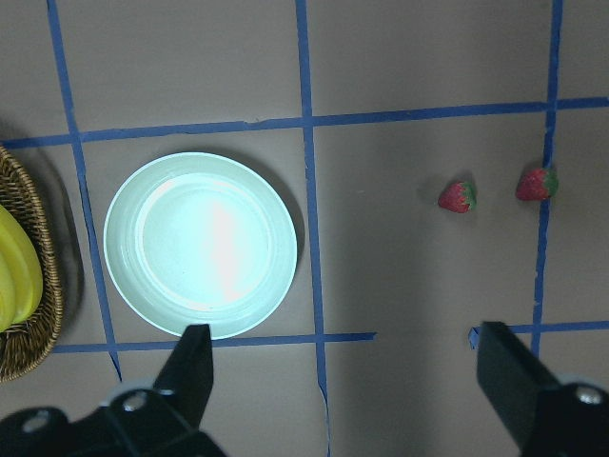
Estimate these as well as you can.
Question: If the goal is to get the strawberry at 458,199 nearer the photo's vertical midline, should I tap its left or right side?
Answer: right

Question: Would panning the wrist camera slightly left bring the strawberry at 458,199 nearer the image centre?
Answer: no

